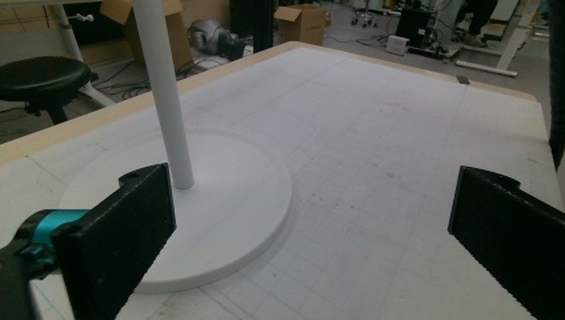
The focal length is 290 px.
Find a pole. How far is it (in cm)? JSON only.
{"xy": [163, 94], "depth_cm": 22.0}
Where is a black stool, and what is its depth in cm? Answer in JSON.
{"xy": [40, 76], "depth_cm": 97.8}
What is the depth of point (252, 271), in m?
0.22
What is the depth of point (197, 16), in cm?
253.0
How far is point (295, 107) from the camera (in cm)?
46.2
